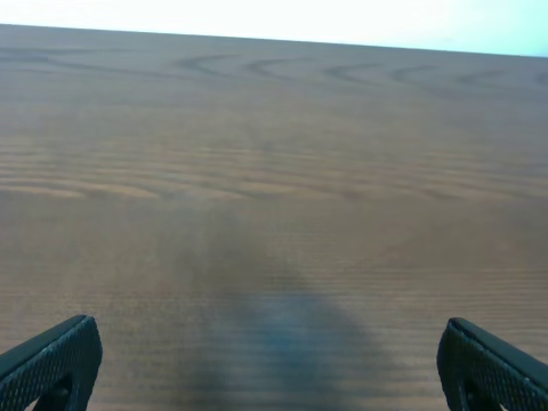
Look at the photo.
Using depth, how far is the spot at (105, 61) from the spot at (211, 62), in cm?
13.7
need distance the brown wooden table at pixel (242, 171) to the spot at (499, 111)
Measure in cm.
36.9
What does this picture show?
A bare, dark brown surface with visible wood grain, seen between two black ribbed gripper fingers, with a bright pale area beyond its far edge.
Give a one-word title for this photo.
Tabletop
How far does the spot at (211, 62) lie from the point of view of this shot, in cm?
50.4
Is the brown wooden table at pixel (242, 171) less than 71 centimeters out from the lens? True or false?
True
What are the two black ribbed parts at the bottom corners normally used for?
Gripping and holding objects
